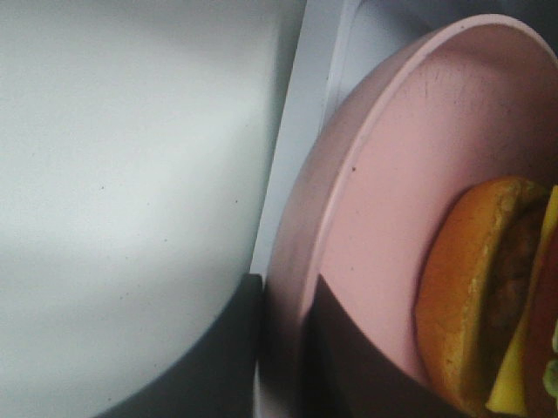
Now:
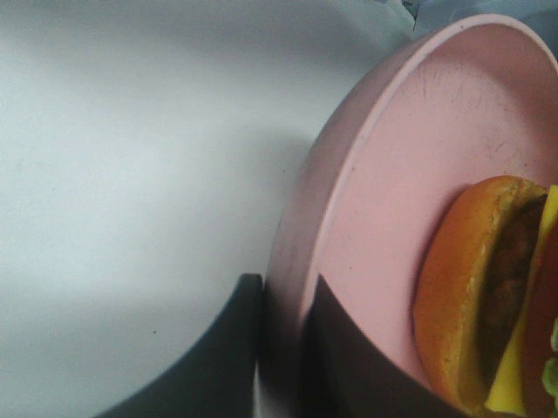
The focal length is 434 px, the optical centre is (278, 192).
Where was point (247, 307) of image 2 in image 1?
on the gripper
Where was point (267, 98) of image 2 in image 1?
[43, 97]
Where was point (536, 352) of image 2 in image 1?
moved
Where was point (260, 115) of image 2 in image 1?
[30, 125]
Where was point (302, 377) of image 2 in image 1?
on the gripper
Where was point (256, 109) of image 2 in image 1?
[21, 117]
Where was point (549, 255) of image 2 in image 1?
moved
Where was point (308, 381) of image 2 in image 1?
on the gripper
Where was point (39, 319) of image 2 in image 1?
out of view
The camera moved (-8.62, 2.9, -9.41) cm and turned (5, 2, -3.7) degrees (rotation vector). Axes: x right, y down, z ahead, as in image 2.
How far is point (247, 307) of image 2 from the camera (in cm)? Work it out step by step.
In image 1: it moves with the camera, so can't triangulate
Depth ≈ 9.4 cm
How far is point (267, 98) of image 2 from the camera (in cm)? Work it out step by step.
In image 1: (43, 97)
Lens distortion: small
Corrected for the turn = (43, 97) rotated by (-5, -2, 3.7) degrees = (33, 119)
Shift in x = 33 - 267 = -234 px
Pixels from centre = 33 - 278 = -245 px
Depth = (focal length × move right - pixels from centre × move ahead) / shift = (434 × (-8.62) - (-245) × (-9.41)) / (-234) = (-3741.08 - 2305.45) / (-234) = -6046.53 / (-234) = 25.8 cm
